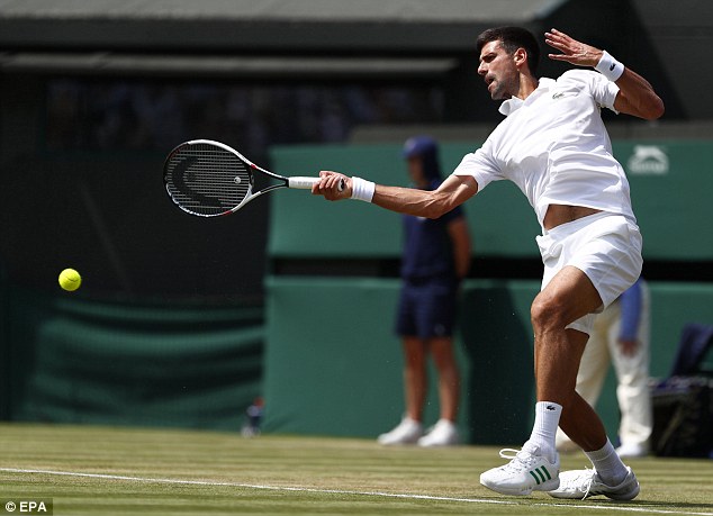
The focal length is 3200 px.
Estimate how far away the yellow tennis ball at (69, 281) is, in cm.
1740.6
